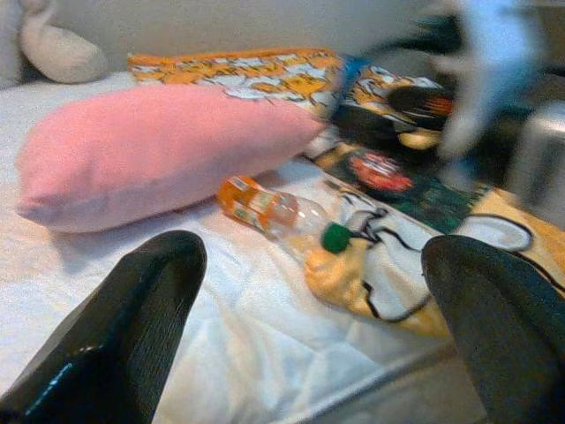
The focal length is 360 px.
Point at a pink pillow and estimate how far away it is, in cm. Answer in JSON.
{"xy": [118, 158], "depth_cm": 39.6}
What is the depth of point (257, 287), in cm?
38.5
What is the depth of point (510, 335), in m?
0.067
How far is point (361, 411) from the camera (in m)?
0.378
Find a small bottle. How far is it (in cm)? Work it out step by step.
Pixel: (291, 220)
Endpoints: (269, 238), (296, 196)
Size in pixels = sqrt((296 - 269)^2 + (238 - 196)^2) = 50 px
Actual size ≈ 6.1 cm
Depth = focal length * actual size / size in pixels = 360 * 6.1 / 50 = 43.9 cm
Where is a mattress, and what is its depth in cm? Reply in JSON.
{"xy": [267, 353], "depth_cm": 34.1}
